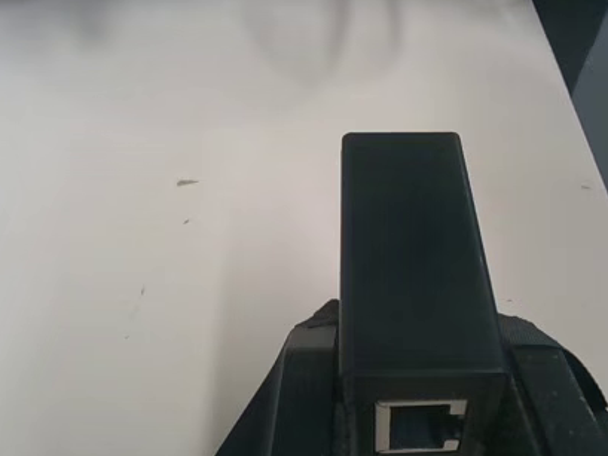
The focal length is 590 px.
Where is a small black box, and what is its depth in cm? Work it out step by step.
Pixel: (422, 369)
Edges: (340, 336), (497, 333)
Size in the image = √((497 − 340)² + (336 − 333)²) = 157 px
True size ≈ 1.9 cm
Depth = focal length × true size ÷ size in the image = 590 × 1.9 ÷ 157 = 7.1 cm
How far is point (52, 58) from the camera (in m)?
0.218
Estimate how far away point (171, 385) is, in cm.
15.2
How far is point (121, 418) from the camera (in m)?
0.143
